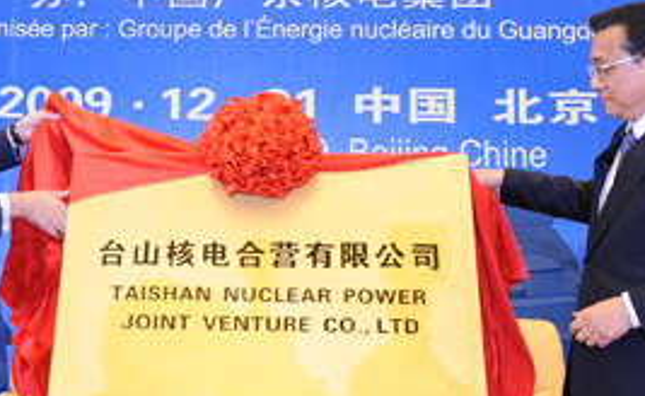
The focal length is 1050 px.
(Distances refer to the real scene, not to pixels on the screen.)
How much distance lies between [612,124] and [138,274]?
10.1 ft

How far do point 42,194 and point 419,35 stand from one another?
2696mm

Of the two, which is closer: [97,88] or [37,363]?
[37,363]

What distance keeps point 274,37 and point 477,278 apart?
2.81 meters

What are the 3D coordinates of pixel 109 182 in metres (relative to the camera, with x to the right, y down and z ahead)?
(-0.49, -0.04, 2.42)

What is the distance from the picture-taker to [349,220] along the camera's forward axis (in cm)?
235

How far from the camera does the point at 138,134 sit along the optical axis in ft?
8.72

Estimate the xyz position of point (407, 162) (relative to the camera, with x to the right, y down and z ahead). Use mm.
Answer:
(196, -82, 2427)

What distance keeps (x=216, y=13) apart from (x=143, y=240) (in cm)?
275

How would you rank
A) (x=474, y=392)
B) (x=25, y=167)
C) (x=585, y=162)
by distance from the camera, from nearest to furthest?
(x=474, y=392)
(x=25, y=167)
(x=585, y=162)

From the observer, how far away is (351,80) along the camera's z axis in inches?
193

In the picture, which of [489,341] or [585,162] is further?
[585,162]

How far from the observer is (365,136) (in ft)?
16.0

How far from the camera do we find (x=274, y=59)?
4.93 meters

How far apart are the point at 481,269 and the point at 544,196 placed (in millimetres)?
395

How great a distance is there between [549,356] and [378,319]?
254 centimetres

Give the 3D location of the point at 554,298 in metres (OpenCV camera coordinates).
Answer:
(1.07, 0.46, 4.87)

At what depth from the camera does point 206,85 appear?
4.93 metres

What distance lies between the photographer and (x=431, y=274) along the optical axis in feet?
7.60

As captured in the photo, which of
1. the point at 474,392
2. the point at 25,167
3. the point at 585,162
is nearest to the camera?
the point at 474,392

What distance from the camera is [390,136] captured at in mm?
4861

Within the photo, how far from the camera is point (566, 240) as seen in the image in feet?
16.0

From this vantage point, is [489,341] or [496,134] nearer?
[489,341]
